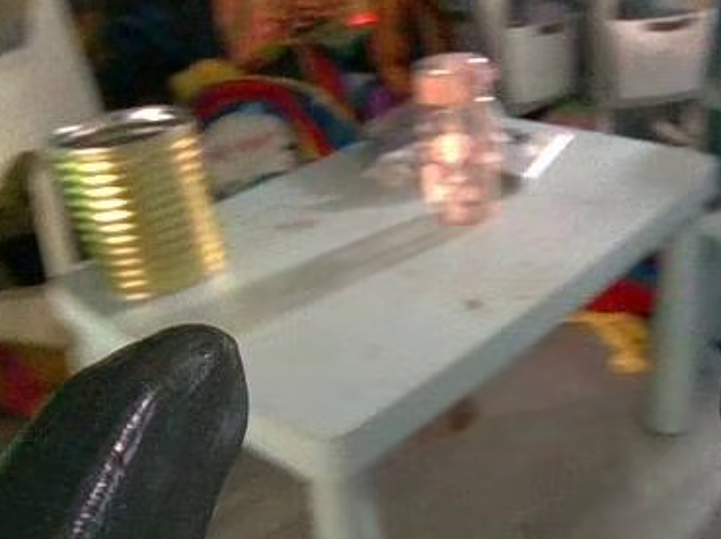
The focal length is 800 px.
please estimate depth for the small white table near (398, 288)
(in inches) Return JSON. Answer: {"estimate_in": 32.7}
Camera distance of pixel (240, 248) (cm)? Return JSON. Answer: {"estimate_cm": 96.8}
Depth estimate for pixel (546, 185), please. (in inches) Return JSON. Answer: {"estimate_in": 39.2}
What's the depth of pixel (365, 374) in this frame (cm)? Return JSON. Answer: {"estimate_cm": 71.0}
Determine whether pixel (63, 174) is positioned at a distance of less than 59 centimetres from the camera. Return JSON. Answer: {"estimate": false}
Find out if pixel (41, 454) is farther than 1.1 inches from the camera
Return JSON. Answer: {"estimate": true}
